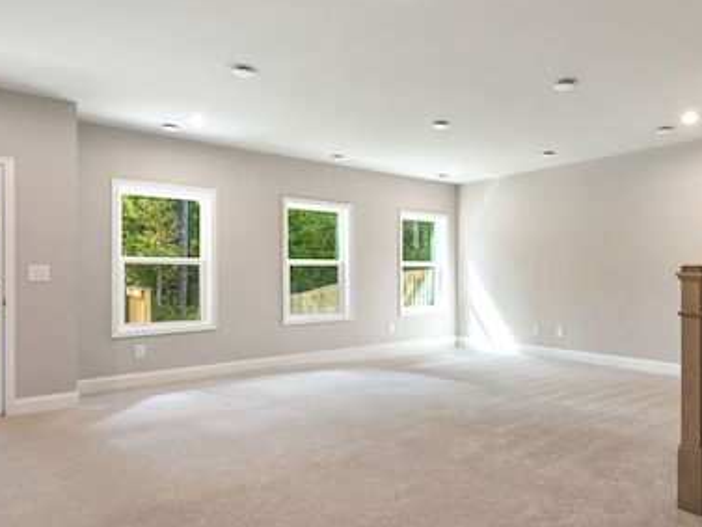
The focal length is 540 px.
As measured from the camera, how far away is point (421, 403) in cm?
463

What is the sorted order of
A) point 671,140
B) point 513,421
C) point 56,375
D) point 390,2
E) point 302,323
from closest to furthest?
point 390,2 < point 513,421 < point 56,375 < point 671,140 < point 302,323

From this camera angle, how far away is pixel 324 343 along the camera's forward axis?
23.3 ft

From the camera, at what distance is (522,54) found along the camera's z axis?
12.2 feet

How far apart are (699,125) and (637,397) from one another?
2.76m

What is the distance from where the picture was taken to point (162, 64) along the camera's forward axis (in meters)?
4.07

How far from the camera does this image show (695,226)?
5690 millimetres

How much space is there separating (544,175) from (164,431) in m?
5.77

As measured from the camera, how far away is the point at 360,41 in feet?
11.8

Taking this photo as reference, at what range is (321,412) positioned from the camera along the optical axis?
4404 millimetres

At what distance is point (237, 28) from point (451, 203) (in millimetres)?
5658

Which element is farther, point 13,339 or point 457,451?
point 13,339

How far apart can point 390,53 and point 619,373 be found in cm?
440

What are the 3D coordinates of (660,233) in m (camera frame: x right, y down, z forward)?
(3.58, -0.34, 6.00)

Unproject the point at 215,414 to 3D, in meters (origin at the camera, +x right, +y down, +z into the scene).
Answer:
(-1.09, 1.24, 4.42)

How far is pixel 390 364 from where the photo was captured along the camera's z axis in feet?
22.4

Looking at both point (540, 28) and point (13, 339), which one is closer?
point (540, 28)

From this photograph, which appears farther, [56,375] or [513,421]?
[56,375]

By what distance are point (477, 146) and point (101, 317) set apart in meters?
4.39

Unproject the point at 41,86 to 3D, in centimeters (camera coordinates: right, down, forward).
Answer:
(-242, -138, 460)

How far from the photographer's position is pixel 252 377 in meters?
6.06

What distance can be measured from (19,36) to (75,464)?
105 inches

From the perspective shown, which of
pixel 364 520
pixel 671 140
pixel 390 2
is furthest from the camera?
pixel 671 140
